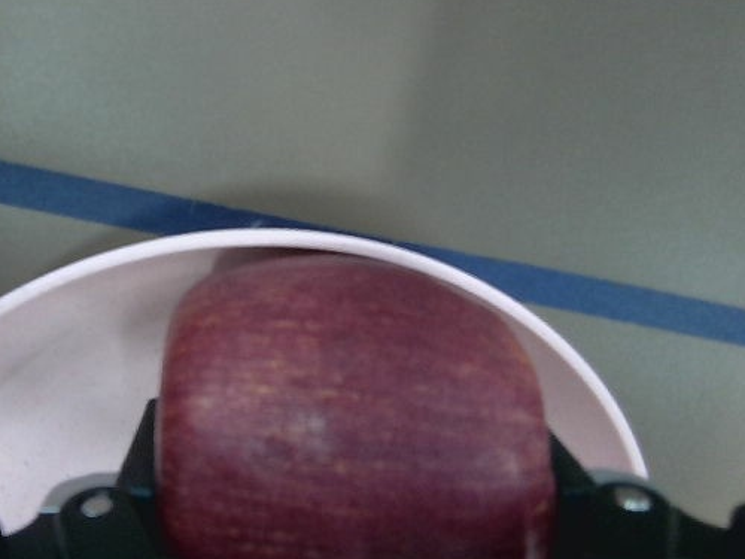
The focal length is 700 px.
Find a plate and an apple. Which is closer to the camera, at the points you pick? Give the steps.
Plate: pixel (21, 370), depth ≈ 15.7 cm
Apple: pixel (349, 415), depth ≈ 10.8 cm
Compare the depths: 10.8 < 15.7
Closer to the camera: apple
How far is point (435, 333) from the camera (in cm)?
11.7
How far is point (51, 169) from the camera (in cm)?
15.5
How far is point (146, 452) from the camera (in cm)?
12.6
